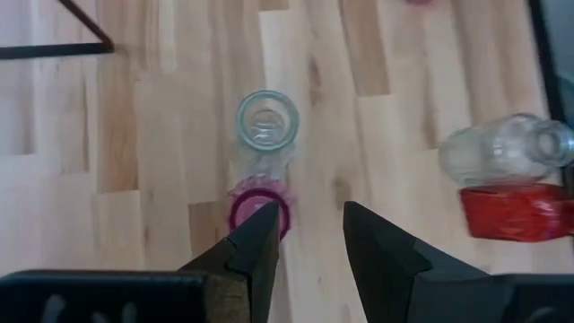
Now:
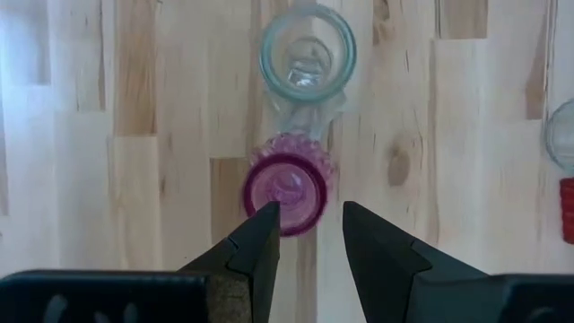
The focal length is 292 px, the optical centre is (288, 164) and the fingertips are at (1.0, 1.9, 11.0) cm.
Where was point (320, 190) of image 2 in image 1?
[285, 216]
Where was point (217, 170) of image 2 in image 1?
[194, 214]
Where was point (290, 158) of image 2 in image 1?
[260, 191]
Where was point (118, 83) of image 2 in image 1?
[102, 147]
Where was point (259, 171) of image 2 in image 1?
[239, 203]
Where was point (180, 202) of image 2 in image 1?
[163, 245]
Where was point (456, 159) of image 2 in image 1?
[384, 182]
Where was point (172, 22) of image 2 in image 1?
[150, 95]
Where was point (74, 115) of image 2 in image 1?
[60, 177]
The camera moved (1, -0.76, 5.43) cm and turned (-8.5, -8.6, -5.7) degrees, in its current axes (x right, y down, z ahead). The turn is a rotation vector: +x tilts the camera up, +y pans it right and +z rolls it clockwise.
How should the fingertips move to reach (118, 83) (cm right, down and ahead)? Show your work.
In image 1: (102, 147)
Lens distortion: small
Corrected for the turn = (102, 147) rotated by (8.5, 8.6, 5.7) degrees = (160, 90)
Parallax in x = 160 - 118 = 42 px
Pixels from centre = 160 - 288 = -128 px
Depth = (focal length * move right - pixels from centre * move ahead) / parallax = (292 * 1 - (-128) * 5.43) / 42 = (292 - (-695.04)) / 42 = 987.04 / 42 = 23.5 cm
Right of the camera ~ -13.9 cm
Down from the camera ~ -6.5 cm
From the fingertips = (right, down, depth) - fingertips = (-13.9, -6.5, 23.5) - (1.0, 1.9, 11.0) = (-14.9, -8.4, 12.5) cm
If I closed now, would that point be between the fingertips? no
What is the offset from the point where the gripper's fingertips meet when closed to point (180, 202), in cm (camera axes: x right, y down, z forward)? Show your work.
In image 1: (163, 245)
Lens distortion: small
Corrected for the turn = (163, 245) rotated by (8.5, 8.6, 5.7) degrees = (210, 187)
Parallax in x = 210 - 180 = 30 px
Pixels from centre = 210 - 288 = -78 px
Depth = (focal length * move right - pixels from centre * move ahead) / parallax = (292 * 1 - (-78) * 5.43) / 30 = (292 - (-423.54)) / 30 = 715.54 / 30 = 23.9 cm
Right of the camera = (x - centre x) * depth / focal length = (180 - 288) * 23.9 / 292 = -8.8 cm
Down from the camera = (y - centre y) * depth / focal length = (202 - 164) * 23.9 / 292 = 3.1 cm
From the fingertips = (right, down, depth) - fingertips = (-8.8, 3.1, 23.9) - (1.0, 1.9, 11.0) = (-9.8, 1.2, 12.9) cm
If I closed now, would that point be between the fingertips? no
